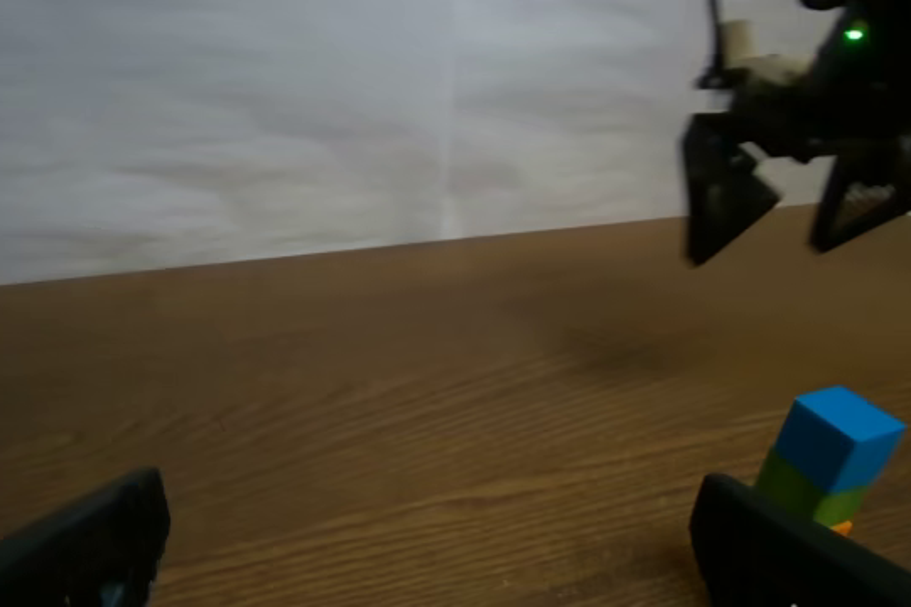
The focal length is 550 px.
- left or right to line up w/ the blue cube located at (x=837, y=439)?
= right
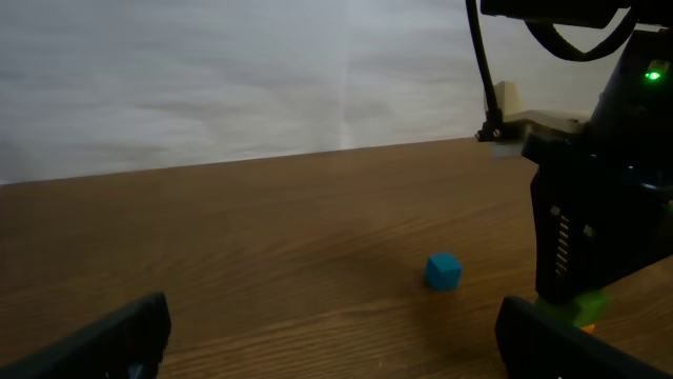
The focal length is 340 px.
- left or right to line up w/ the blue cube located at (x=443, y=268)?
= right
